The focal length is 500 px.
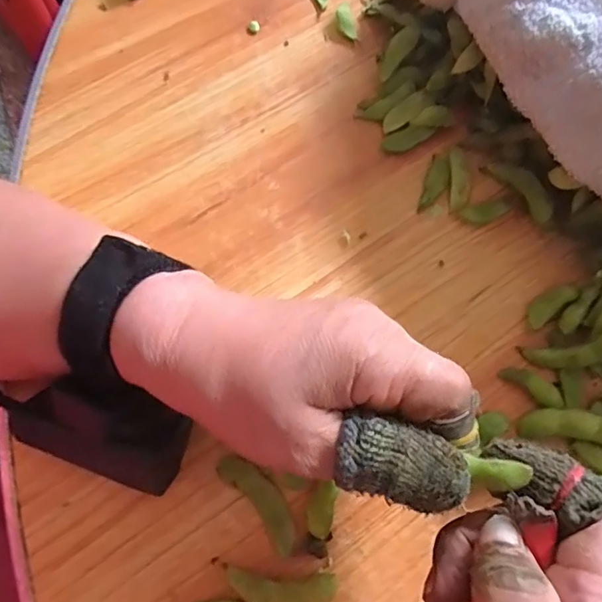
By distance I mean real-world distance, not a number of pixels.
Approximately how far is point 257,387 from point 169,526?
0.354 ft

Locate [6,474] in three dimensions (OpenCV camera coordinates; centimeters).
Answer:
(-13.8, 8.1, 24.6)

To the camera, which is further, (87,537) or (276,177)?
(276,177)

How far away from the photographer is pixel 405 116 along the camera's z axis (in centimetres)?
28.8

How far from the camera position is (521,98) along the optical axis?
233 mm

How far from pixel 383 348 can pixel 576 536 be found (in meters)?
0.08

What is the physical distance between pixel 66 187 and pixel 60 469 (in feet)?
0.49

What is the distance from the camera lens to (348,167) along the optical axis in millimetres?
286

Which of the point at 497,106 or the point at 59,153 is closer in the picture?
the point at 497,106

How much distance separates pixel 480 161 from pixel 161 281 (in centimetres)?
19.6

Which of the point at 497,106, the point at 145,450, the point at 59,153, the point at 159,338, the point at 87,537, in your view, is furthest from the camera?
the point at 59,153

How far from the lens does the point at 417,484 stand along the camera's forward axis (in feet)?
0.56

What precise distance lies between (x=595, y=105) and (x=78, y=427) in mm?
261

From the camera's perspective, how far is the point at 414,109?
0.941 ft

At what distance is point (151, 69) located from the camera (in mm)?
307

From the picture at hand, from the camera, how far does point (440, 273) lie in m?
0.27

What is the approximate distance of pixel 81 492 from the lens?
243mm

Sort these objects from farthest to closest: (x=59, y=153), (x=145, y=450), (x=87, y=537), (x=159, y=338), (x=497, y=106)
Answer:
(x=59, y=153), (x=497, y=106), (x=87, y=537), (x=145, y=450), (x=159, y=338)

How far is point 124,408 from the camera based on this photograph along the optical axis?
20.8 cm

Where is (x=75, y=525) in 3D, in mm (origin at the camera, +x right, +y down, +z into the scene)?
(-103, 103, 239)

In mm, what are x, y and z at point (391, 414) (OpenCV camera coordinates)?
(33, 41, 180)

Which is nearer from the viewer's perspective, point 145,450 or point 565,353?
point 145,450

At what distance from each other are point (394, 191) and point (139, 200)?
0.473 feet
